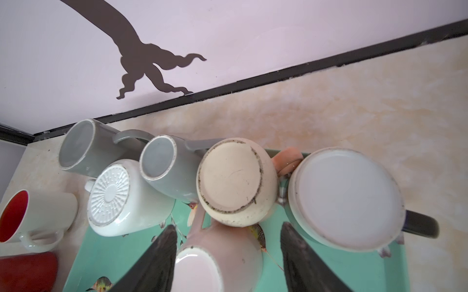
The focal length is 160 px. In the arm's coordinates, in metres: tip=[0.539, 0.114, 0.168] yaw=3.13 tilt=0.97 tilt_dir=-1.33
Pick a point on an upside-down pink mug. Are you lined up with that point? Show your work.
Upside-down pink mug: at (228, 250)
Where the gripper would land if lowered straight down: (266, 231)
Gap right in the picture ≈ -0.025 m
Gap up in the picture ≈ -0.014 m
Picture right, in the arm's axes = (cos(yaw), sin(yaw)) = (cos(3.13), sin(3.13)) = (-1.000, 0.012)
Picture up, in the arm's axes = (-sin(yaw), cos(yaw)) = (-0.012, -1.000)
Move = gap right × picture right + gap up × picture up = -0.025 × (-1.000, 0.012) + (-0.014) × (-0.012, -1.000) = (0.025, 0.014) m
New position = tip + move = (0.539, 0.114) + (0.025, 0.014) = (0.564, 0.128) m
Distance to move = √(0.025² + 0.014²) = 0.029 m
Lined up (within 0.02 m)? 0.029 ≥ 0.02, so no
